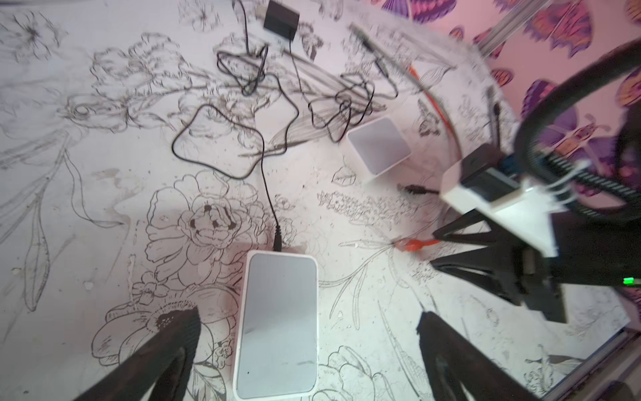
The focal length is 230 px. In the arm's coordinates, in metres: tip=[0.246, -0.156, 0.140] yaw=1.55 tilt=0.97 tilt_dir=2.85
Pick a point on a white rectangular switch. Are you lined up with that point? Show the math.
White rectangular switch: at (277, 326)
Spot straight below the gripper: (256, 320)
Error right in the image: about 0.018 m
Error up in the image: about -0.005 m
Image right, in the arm's axes = (cos(yaw), sin(yaw)) = (cos(1.55), sin(1.55)) = (0.021, 1.000)
Image up, in the arm's axes = (-sin(yaw), cos(yaw)) = (-1.000, 0.021)
Move = error right * image right + error up * image up = 0.018 * (0.021, 1.000) + (-0.005) * (-1.000, 0.021) = (0.005, 0.018) m
New position = tip + move = (0.246, -0.156) + (0.005, 0.018) = (0.251, -0.138) m
Distance to move = sqrt(0.005^2 + 0.018^2) = 0.019 m
Lined up (within 0.02 m)? 0.019 < 0.02, so yes
